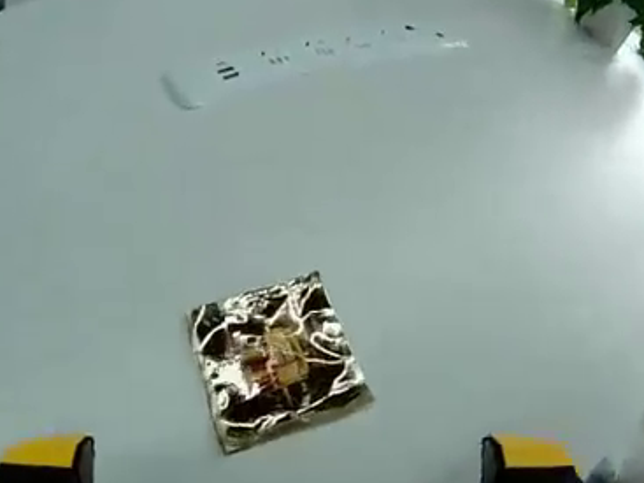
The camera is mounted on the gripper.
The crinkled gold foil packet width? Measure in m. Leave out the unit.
0.065

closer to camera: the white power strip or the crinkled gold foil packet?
crinkled gold foil packet

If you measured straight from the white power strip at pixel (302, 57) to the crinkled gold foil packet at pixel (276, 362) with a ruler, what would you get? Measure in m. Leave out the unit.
0.241

